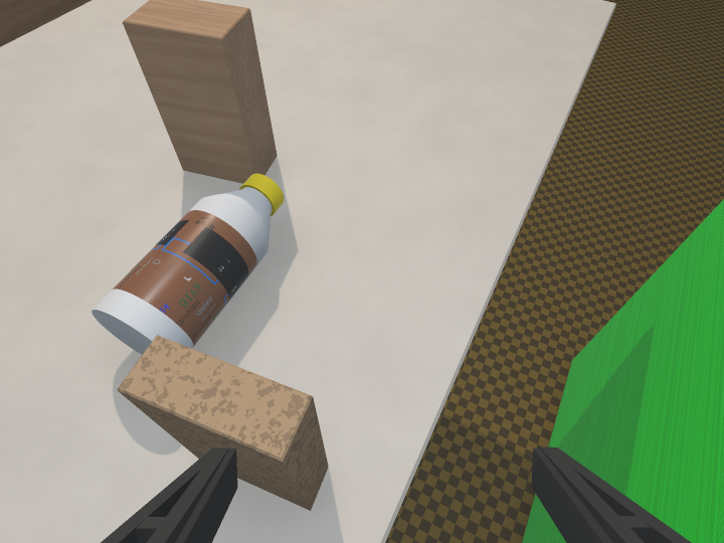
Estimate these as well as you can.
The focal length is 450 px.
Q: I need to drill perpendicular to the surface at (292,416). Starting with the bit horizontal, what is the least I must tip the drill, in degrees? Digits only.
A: 90
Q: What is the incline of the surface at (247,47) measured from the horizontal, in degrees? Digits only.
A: 90
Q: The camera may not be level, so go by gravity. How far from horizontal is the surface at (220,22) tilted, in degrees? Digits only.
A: 0
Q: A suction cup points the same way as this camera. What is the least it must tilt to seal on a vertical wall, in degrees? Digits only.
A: 54
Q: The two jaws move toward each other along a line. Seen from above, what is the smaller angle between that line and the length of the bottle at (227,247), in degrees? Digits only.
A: 64
